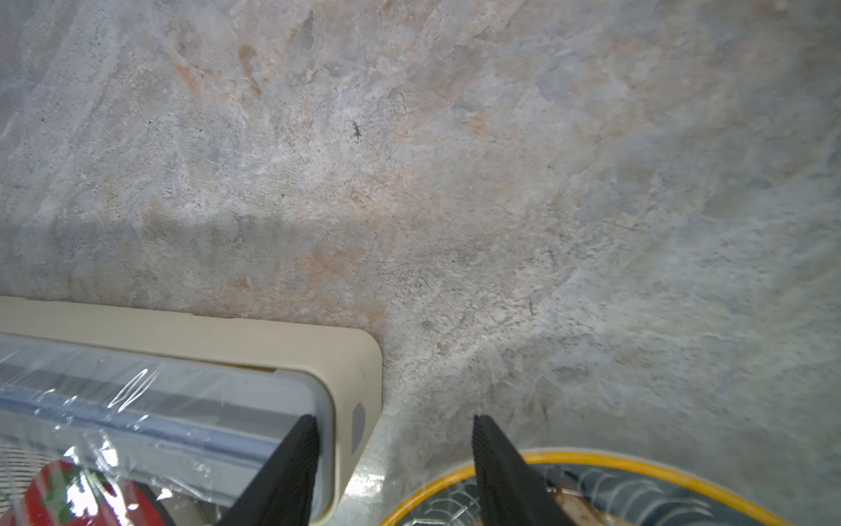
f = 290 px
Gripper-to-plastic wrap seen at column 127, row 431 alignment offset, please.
0.107m to the left and 0.018m down to line up with the plastic wrap seen at column 127, row 431.
